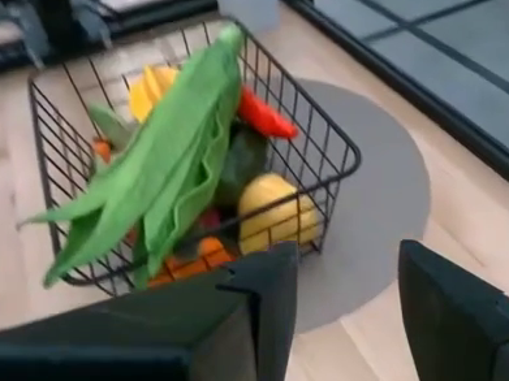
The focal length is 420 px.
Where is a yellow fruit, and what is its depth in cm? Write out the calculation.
Position in the image: (151, 85)
Endpoints: (132, 110), (164, 66)
Size in pixels = √((164 − 132)² + (110 − 66)²) = 54 px
True size ≈ 5.9 cm
Depth = focal length × true size / size in pixels = 420 × 5.9 / 54 = 45.9 cm
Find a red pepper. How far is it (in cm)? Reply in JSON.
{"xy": [259, 115], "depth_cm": 42.5}
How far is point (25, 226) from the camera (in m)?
0.46
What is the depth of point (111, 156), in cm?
44.1
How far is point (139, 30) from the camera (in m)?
0.76
